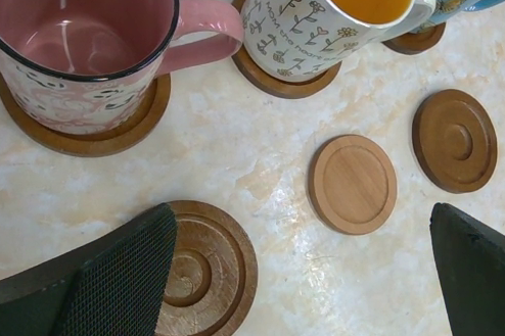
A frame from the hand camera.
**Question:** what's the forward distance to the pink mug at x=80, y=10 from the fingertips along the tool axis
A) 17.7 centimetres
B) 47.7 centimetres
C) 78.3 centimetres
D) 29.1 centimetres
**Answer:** A) 17.7 centimetres

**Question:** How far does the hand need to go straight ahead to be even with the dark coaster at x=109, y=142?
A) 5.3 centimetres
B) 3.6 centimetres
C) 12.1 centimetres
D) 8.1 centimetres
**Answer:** C) 12.1 centimetres

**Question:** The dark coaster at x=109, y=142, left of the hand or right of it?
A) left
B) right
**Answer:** A) left

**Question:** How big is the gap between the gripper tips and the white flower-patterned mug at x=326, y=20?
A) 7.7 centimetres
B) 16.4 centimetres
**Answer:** B) 16.4 centimetres

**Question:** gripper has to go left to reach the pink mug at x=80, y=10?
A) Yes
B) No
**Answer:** A) Yes

